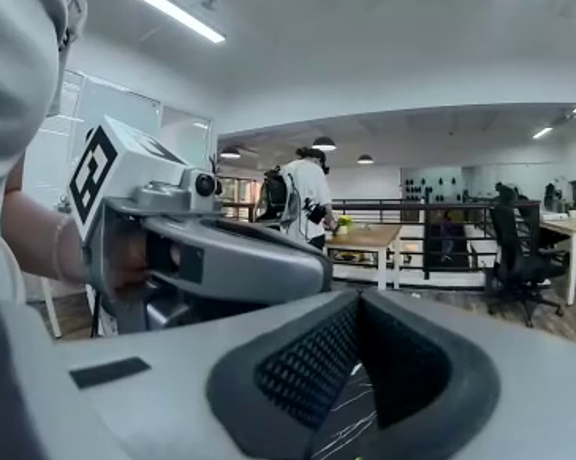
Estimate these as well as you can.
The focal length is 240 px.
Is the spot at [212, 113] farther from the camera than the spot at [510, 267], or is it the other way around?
the spot at [212, 113]

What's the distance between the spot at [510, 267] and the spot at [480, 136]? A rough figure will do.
3.2 m

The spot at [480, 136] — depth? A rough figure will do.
3.2 m

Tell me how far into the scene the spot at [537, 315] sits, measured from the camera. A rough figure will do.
1.3 m

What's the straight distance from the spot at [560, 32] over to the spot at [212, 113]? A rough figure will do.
5.0 m

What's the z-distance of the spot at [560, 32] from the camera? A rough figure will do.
0.9 m

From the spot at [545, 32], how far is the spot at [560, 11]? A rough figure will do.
0.4 m

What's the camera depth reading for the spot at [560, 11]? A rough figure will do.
0.8 m

